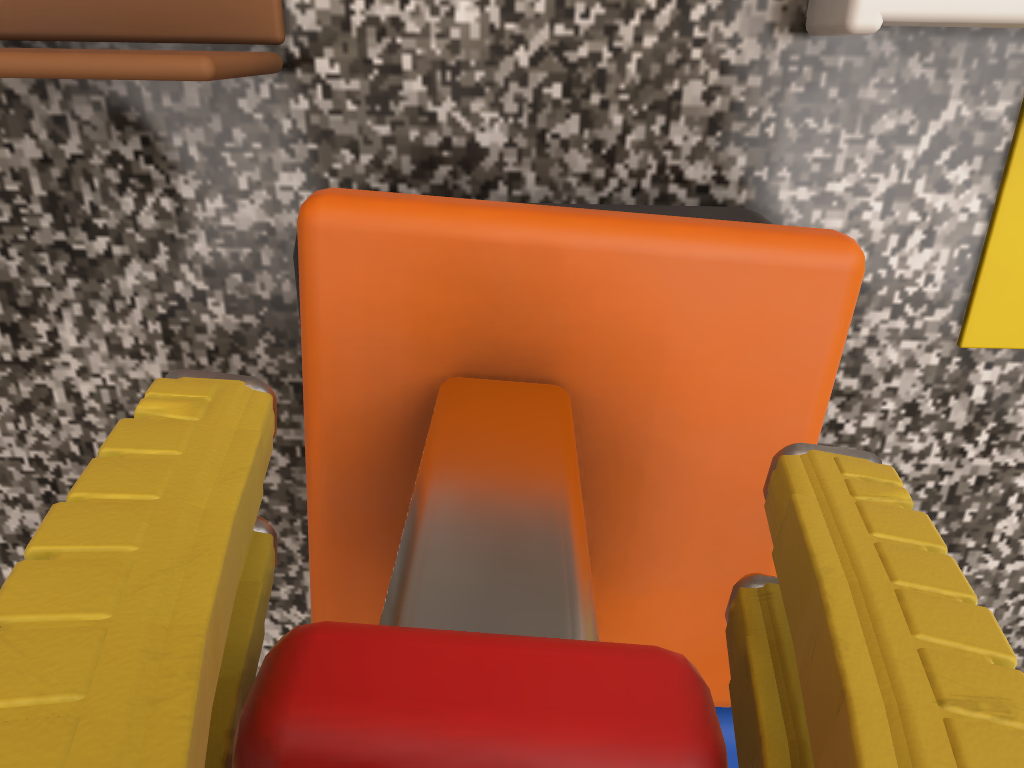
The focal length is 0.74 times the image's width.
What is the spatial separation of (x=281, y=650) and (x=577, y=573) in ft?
0.179

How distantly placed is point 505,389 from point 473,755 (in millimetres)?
121

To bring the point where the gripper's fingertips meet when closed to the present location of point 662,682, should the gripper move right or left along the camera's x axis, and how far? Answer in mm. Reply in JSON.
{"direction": "right", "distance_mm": 18}

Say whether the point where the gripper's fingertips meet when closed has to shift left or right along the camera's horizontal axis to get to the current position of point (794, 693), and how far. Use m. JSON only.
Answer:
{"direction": "right", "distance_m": 0.045}

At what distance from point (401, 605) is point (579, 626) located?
28 mm

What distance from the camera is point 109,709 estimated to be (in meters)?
0.069

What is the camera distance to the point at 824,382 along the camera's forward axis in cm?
20.8

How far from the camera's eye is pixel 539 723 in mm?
88

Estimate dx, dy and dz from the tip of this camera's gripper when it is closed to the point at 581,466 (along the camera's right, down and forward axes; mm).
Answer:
(19, -2, 75)

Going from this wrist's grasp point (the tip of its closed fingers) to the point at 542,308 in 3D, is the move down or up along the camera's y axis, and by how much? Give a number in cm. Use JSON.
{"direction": "up", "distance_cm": 4.5}

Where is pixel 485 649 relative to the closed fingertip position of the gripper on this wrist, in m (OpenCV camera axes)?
(-0.004, 0.008, -0.047)

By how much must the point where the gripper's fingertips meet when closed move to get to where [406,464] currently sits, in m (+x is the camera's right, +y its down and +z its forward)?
(-0.031, -0.002, 0.076)

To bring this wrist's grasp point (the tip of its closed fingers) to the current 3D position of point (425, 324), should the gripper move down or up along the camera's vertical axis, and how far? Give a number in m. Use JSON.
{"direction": "up", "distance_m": 0.041}

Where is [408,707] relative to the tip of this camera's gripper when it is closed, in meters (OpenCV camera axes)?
(-0.012, 0.012, -0.056)

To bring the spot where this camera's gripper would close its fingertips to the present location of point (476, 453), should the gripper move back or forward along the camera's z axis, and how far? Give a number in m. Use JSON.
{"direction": "forward", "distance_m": 0.023}

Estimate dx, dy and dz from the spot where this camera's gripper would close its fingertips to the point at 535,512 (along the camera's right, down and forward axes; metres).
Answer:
(0.004, -0.001, 0.003)

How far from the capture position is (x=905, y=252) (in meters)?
0.260

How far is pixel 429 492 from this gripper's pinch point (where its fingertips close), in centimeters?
1.9

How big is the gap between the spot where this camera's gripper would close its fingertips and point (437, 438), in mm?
36

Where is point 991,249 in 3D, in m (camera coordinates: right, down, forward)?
(0.161, -0.045, 0.256)
